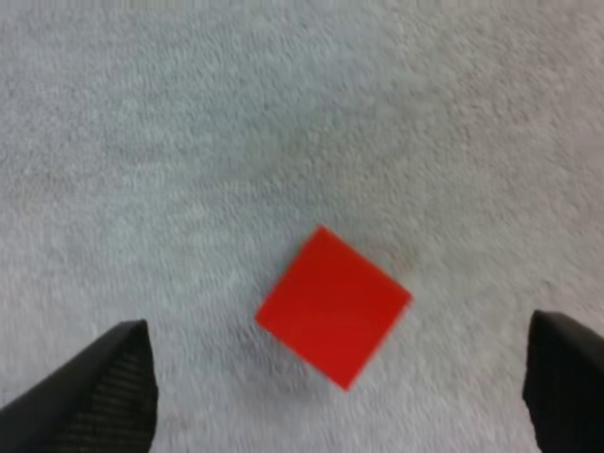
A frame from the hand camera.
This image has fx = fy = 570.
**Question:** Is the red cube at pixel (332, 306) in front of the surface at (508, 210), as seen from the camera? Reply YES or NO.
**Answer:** YES

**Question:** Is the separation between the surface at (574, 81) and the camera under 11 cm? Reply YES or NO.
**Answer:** NO

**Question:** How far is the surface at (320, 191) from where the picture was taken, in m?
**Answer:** 0.234 m

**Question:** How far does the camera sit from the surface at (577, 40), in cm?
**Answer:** 23.7 cm

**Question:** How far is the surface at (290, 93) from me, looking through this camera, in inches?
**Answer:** 9.3 in

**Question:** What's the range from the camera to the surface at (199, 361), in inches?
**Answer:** 9.1 in

